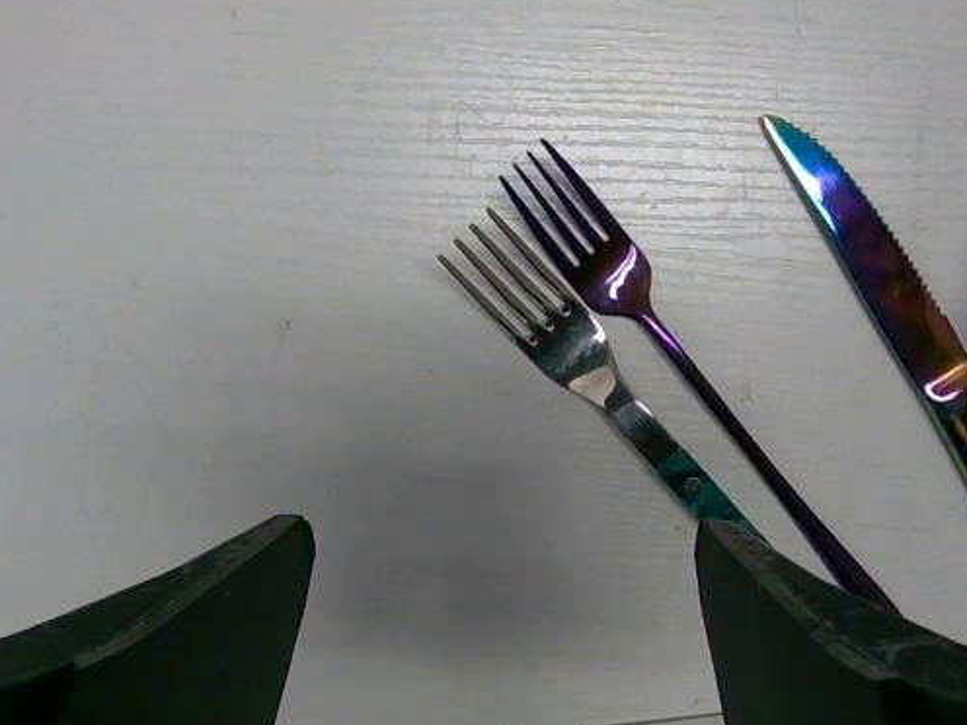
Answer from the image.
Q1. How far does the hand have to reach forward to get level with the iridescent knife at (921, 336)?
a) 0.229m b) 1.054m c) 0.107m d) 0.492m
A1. c) 0.107m

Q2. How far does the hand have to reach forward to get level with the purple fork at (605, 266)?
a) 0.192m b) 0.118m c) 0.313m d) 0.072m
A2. b) 0.118m

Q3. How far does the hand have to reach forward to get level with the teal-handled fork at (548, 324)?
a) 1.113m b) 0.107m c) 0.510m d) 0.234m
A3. b) 0.107m

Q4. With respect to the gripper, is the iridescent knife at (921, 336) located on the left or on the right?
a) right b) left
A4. a) right

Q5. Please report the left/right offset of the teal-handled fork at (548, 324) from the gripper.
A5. 0.011m to the right

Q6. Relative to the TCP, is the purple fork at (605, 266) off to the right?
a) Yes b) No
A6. a) Yes

